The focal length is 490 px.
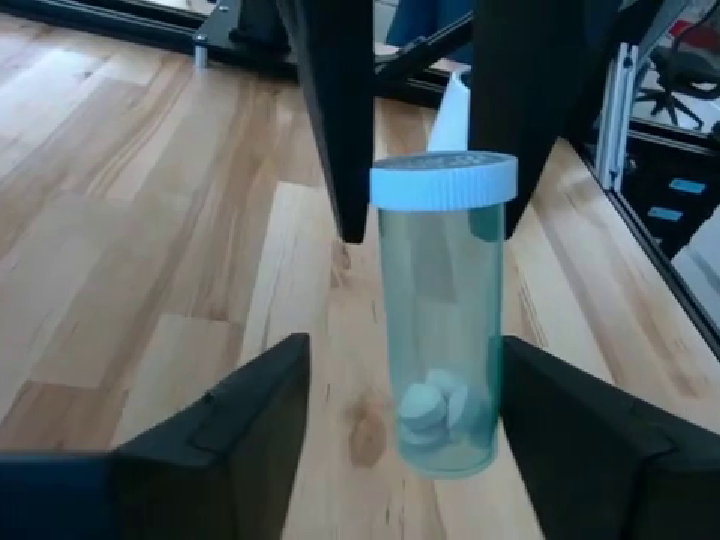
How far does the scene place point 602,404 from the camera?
7.1 centimetres

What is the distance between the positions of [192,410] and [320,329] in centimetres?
20.4

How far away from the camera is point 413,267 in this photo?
0.272 ft

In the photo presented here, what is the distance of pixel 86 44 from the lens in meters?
0.473

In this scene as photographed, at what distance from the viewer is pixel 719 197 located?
2.018 ft

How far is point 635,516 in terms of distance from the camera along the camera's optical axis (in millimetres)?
59

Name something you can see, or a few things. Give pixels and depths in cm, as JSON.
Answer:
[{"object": "pale green medicine bottle", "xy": [441, 345], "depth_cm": 8.6}]

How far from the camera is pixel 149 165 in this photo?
13.75 inches

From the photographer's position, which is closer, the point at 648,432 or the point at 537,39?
the point at 648,432

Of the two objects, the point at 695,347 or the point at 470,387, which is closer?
the point at 470,387

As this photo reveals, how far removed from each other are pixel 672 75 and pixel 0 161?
12.459 feet

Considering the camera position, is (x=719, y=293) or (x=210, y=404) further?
(x=719, y=293)

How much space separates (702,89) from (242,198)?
3981mm

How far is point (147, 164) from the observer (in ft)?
1.150

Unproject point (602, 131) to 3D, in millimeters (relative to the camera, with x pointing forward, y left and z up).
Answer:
(511, -257, 147)

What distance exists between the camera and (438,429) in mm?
90

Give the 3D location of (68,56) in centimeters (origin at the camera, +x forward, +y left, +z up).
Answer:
(44.7, 26.8, 19.6)

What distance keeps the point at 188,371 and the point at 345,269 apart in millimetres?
119
